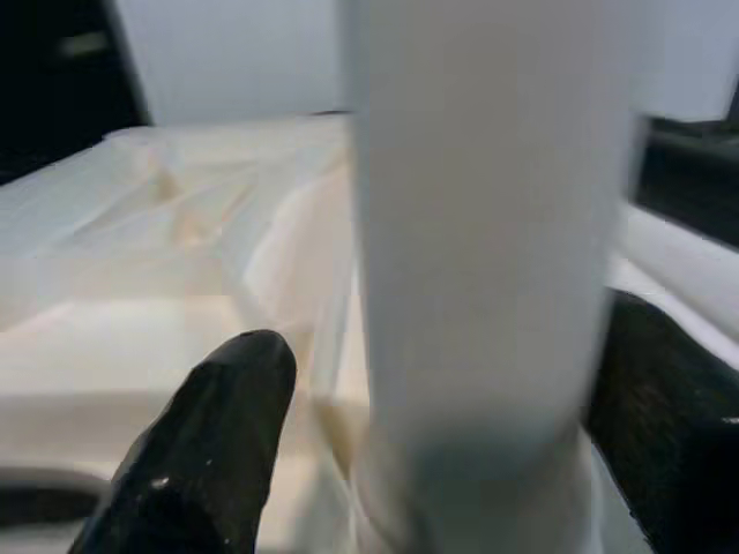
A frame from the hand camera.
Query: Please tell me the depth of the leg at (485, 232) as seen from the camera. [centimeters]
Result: Approx. 5.6 centimeters
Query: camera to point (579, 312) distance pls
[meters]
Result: Approx. 0.063 meters
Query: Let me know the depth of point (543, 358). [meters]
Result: Approx. 0.064 meters
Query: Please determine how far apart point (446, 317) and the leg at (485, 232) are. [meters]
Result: Approx. 0.013 meters
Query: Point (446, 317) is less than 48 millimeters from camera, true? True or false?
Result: False
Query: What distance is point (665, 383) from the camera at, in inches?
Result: Approx. 2.5 inches
